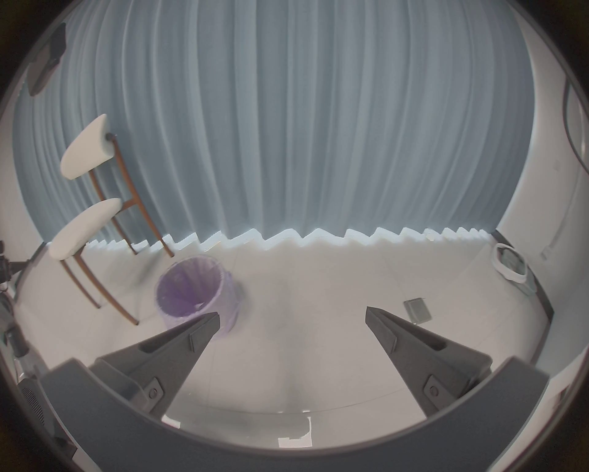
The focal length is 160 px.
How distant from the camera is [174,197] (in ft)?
2.386

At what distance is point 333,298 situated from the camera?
0.619 meters

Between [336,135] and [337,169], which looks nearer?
[336,135]

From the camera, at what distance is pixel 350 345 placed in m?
0.470

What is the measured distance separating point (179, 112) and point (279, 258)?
812mm

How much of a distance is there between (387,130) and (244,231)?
0.864 meters

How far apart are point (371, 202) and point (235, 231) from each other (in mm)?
738

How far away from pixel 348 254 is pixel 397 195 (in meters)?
0.405

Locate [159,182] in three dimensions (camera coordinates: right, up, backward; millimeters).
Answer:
(-677, 270, -631)

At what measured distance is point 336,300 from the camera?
0.615m

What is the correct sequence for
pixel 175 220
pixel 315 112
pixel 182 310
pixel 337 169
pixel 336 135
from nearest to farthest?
1. pixel 182 310
2. pixel 315 112
3. pixel 336 135
4. pixel 337 169
5. pixel 175 220

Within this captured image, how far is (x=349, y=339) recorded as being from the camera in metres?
0.488

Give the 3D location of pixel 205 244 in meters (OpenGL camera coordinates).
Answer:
(-0.527, -0.051, -0.868)

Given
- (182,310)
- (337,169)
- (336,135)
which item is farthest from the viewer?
(337,169)

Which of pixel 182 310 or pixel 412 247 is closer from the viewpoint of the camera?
pixel 182 310

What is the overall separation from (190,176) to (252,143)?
34.7cm

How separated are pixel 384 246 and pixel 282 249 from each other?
0.594 m

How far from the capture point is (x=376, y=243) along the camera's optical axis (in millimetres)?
873

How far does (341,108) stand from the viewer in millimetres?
502

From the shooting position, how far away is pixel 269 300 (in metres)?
0.615

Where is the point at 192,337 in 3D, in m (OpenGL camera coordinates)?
(-0.048, -0.048, -0.059)

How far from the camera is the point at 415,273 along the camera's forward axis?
2.261 ft

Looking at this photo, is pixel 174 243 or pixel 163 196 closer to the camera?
pixel 163 196
